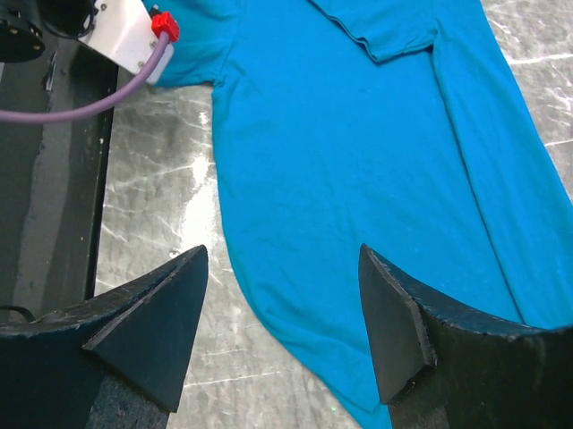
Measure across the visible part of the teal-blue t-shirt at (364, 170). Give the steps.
Real size ≈ 35.4 cm
Edges: (224, 234), (523, 99)
Size in the image = √((523 − 224)² + (234 − 99)²) = 328 px
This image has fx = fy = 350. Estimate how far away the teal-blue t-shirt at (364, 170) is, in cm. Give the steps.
Distance = focal length × real size ÷ size in the image = 350 × 35.4 ÷ 328 = 37.8 cm
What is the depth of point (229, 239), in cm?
33.7
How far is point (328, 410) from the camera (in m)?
0.296
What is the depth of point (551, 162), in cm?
36.2
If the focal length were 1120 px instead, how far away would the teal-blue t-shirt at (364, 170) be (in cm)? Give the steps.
Distance = focal length × real size ÷ size in the image = 1120 × 35.4 ÷ 328 = 120.9 cm
